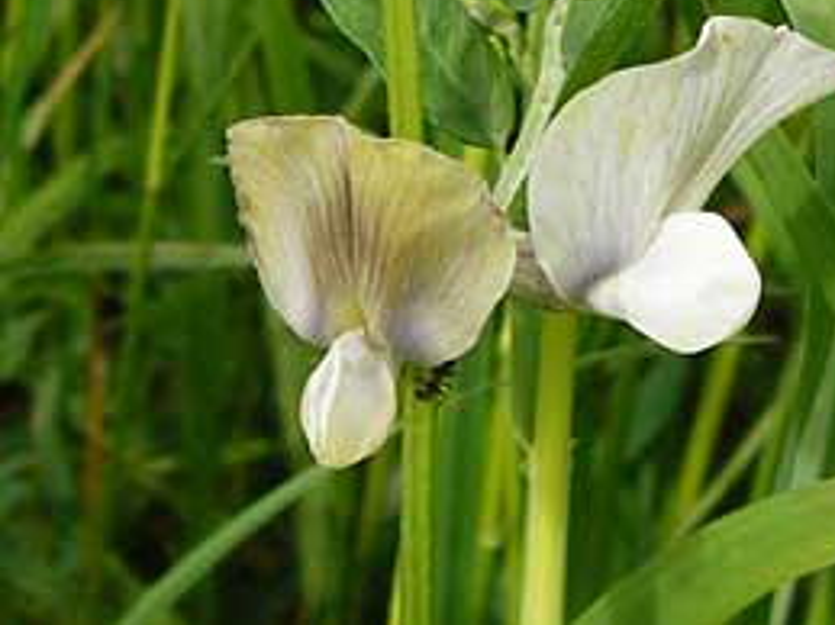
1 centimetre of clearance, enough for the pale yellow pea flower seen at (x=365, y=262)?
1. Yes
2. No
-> 2
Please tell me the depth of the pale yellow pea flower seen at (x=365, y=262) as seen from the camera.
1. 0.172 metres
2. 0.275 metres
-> 2
